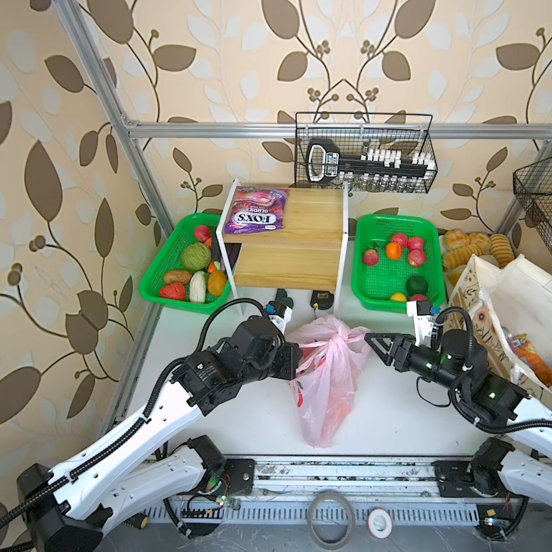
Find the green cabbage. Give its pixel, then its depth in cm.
(196, 255), 105.8 cm
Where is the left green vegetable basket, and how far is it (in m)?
(189, 273), 1.067 m
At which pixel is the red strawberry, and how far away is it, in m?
(171, 290), 0.997 m
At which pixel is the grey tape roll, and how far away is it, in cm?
(337, 493), 74.5 cm
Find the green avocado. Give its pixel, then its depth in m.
(414, 285), 1.028 m
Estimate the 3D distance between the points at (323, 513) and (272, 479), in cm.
13.0
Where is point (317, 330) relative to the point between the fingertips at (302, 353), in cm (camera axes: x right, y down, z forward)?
3.2, -4.4, 4.2
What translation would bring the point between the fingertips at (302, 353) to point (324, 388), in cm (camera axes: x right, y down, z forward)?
4.6, 6.1, -4.3
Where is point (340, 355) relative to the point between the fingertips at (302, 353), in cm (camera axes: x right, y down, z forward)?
8.0, -0.5, -3.8
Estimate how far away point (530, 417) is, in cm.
52.1
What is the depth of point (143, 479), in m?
0.54
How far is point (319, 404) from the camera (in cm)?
71.0
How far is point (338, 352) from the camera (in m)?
0.69
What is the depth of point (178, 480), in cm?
58.5
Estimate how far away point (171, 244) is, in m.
1.10
